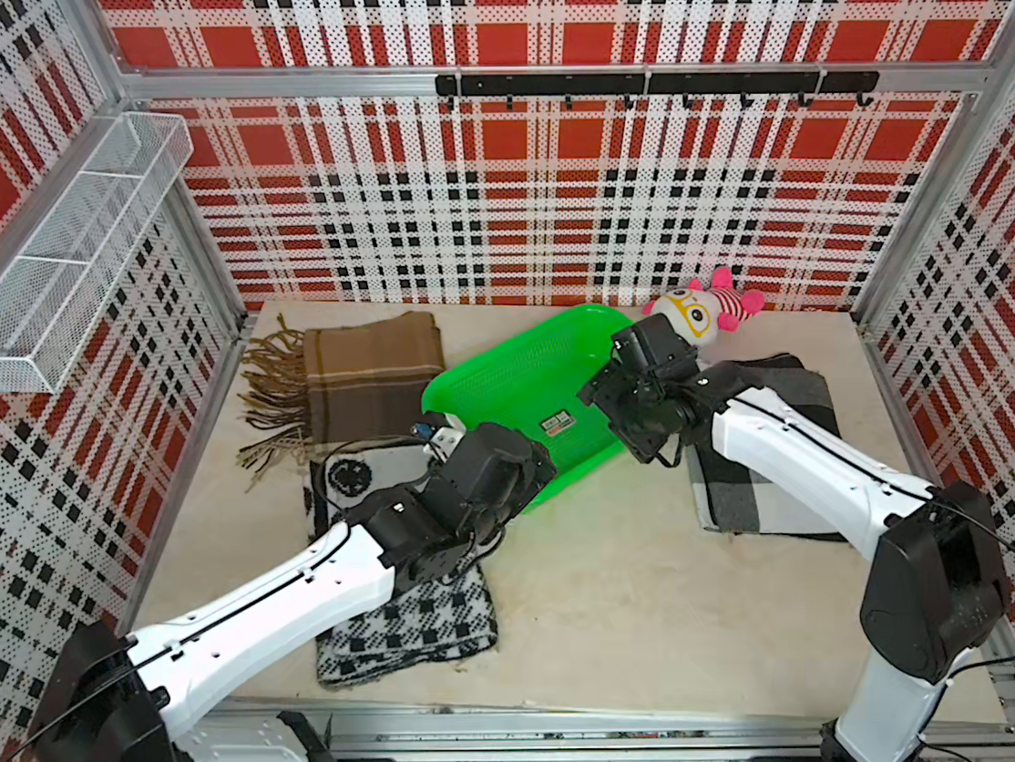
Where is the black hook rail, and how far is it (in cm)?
(567, 85), 89.8 cm
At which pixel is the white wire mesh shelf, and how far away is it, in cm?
(27, 336), 69.5 cm
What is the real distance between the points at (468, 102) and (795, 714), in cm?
92.1
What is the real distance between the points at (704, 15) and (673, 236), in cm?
37.8
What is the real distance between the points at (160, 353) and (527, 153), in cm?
65.4
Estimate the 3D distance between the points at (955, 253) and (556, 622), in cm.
82.0
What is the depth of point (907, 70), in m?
0.92
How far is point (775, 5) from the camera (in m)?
0.86
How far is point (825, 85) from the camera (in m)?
0.90
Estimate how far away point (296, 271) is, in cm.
122.0
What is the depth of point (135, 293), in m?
0.98
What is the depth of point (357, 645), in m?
0.82
